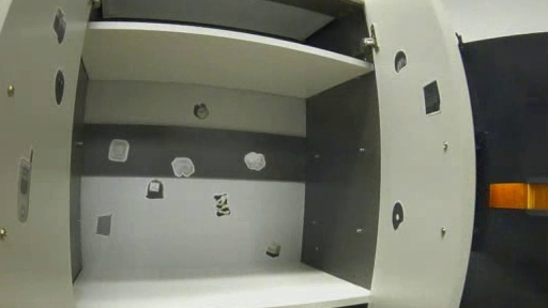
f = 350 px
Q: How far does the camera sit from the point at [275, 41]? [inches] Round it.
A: Maybe 21 inches.
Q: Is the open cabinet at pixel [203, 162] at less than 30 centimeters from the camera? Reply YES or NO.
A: NO
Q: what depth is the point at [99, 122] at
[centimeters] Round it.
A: It's 63 centimeters away.
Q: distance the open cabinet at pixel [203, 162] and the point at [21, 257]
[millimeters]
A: Roughly 542 millimeters.
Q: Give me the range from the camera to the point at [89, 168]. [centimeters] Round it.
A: Roughly 61 centimeters.
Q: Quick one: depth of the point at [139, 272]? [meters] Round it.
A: I'd say 0.57 meters.
